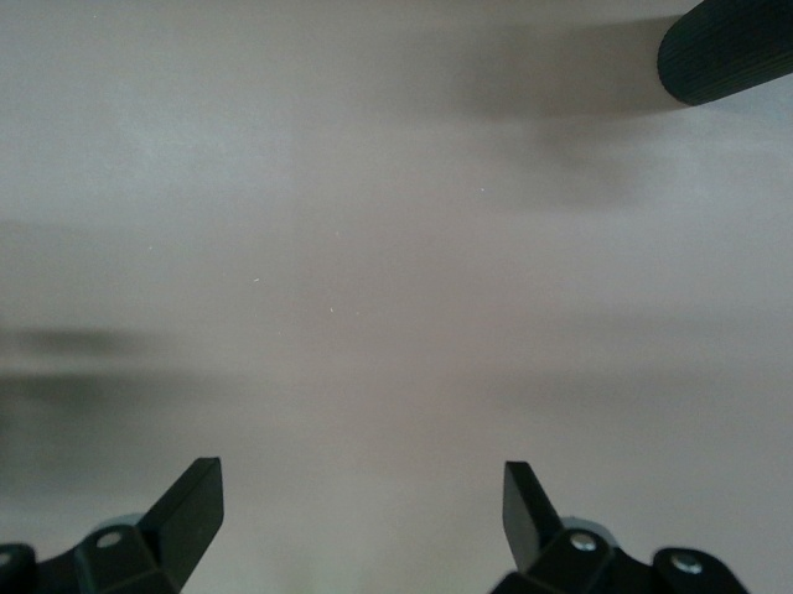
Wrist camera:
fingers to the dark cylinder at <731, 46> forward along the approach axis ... 25.1cm.
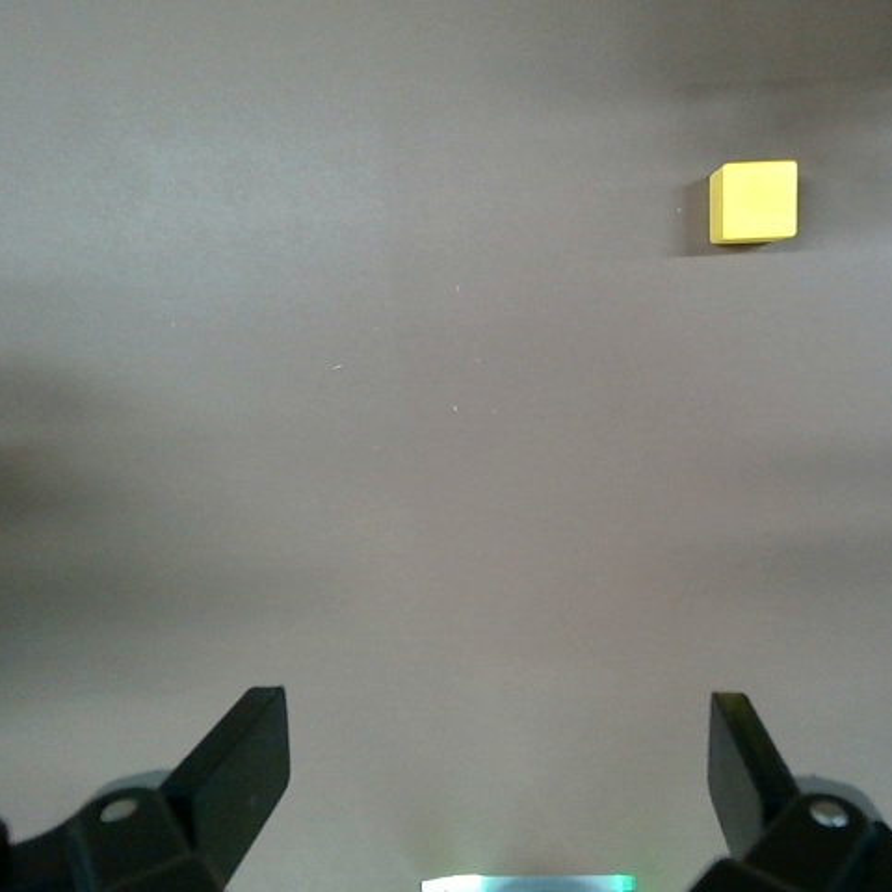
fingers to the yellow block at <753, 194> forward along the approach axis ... 33.8cm.
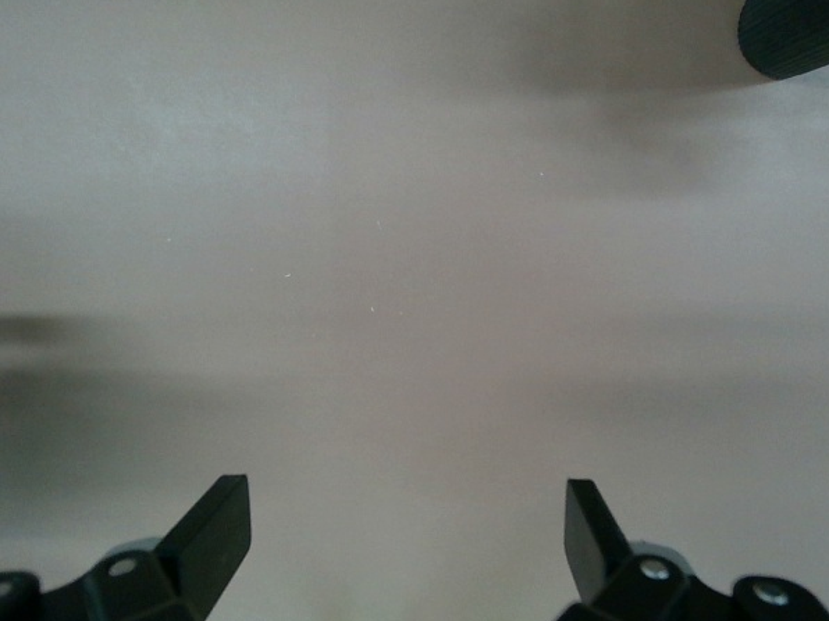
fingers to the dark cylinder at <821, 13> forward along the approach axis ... 25.1cm.
